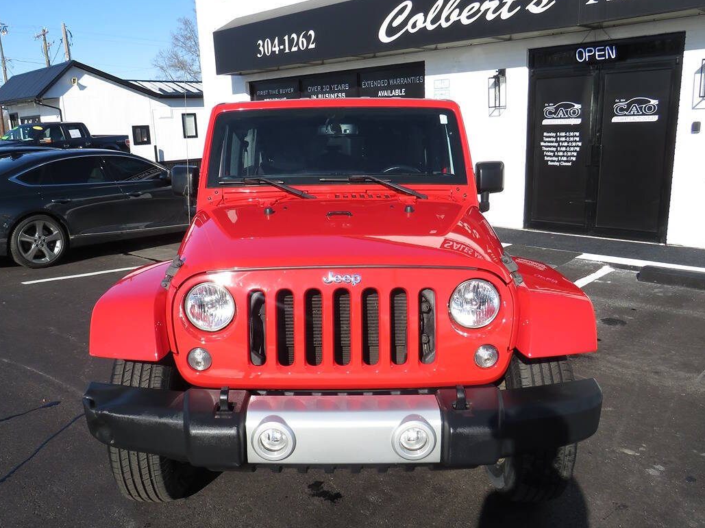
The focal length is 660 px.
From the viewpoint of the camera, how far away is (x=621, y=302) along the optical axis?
650 centimetres

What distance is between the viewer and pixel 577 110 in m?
9.36

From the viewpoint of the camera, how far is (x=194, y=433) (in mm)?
2389

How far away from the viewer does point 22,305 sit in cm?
681

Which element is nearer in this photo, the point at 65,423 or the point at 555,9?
the point at 65,423

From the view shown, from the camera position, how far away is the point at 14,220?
8429 millimetres

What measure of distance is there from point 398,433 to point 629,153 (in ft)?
25.5

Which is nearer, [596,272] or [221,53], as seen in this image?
[596,272]

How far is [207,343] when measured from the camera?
8.61 ft

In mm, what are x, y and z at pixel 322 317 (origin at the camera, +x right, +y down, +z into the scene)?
(-122, 215, 2628)

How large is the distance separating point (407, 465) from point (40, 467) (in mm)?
2166

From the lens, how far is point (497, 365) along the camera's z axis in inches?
106

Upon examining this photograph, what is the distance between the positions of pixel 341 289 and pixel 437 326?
41 centimetres

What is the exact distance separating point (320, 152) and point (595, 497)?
93.8 inches

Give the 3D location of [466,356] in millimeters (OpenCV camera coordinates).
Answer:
(460, 374, 2664)

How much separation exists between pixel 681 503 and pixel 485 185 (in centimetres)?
199

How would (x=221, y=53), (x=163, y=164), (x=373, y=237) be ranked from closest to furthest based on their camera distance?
(x=373, y=237) → (x=163, y=164) → (x=221, y=53)

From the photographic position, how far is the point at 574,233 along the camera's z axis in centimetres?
977

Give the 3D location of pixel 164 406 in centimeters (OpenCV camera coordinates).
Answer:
(-72, 55, 248)

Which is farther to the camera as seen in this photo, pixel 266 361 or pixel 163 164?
pixel 163 164

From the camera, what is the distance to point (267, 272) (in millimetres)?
2597

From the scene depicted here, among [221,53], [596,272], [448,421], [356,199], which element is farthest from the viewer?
[221,53]

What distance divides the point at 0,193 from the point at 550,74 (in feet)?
25.3
